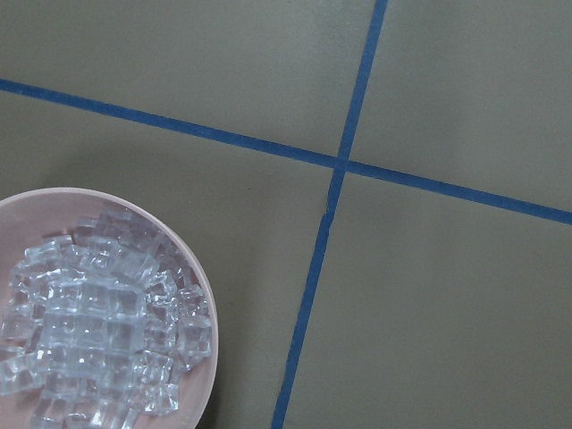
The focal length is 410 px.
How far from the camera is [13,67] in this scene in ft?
1.20

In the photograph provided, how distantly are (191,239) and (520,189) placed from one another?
285 mm

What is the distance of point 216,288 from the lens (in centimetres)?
36.0

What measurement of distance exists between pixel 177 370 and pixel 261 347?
7.7 cm

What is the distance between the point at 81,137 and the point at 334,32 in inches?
9.42

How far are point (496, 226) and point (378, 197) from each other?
0.10m

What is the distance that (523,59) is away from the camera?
352 mm

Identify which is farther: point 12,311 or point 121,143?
point 121,143

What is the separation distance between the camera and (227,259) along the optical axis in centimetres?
35.9

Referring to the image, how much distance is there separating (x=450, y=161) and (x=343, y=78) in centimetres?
11.6

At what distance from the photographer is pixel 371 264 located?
356mm

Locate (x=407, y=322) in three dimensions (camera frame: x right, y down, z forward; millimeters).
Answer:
(103, 94, 355)

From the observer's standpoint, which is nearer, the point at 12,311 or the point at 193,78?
the point at 12,311

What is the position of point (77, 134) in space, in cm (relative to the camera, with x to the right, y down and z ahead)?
(-18.5, -6.9, 36.4)

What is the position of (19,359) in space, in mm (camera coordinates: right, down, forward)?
(-196, 107, 301)

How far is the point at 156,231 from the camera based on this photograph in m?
0.30

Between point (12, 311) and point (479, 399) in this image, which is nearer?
point (12, 311)

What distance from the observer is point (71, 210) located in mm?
300

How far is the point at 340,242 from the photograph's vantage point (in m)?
0.36

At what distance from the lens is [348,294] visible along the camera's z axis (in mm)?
356

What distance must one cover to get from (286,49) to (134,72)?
13.5 cm
